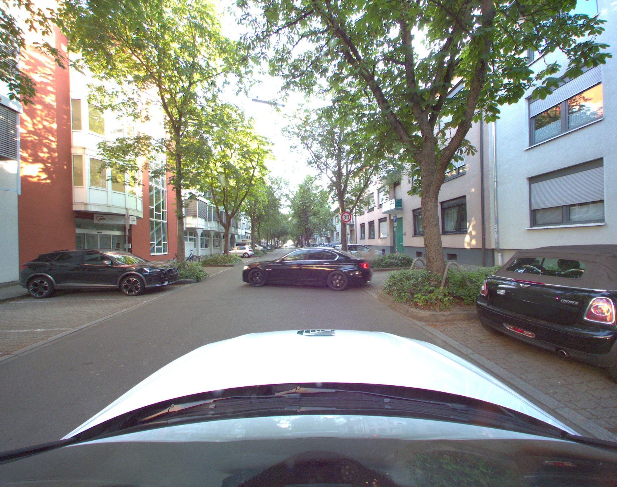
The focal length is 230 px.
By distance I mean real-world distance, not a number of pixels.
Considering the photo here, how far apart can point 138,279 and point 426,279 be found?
8664 millimetres

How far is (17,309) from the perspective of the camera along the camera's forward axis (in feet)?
19.8

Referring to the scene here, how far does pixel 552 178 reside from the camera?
26.3 ft

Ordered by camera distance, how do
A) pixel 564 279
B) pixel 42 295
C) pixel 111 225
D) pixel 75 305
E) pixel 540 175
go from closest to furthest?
pixel 564 279 → pixel 75 305 → pixel 42 295 → pixel 540 175 → pixel 111 225

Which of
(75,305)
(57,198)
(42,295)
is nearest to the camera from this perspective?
(75,305)

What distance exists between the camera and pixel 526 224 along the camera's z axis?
29.0 feet

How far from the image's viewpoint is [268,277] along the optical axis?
328 inches

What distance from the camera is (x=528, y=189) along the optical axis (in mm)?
8790

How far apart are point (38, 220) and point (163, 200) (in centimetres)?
1108

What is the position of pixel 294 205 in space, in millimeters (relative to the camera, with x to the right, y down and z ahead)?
(-2717, -5206, 33456)

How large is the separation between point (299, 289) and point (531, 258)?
575 cm

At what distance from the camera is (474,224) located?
446 inches

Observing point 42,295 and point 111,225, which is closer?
point 42,295

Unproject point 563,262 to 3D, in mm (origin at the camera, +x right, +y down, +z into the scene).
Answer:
(3104, 246, 2857)

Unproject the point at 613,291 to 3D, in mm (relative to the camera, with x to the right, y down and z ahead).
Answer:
(3166, 513, 2428)

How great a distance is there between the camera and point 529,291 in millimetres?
2974

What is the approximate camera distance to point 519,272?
3216 mm

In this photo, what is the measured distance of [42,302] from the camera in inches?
268

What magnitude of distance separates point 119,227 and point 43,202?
5.87 m

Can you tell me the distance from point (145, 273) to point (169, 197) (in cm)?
1646

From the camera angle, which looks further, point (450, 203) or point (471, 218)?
point (450, 203)

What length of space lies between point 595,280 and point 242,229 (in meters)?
54.1
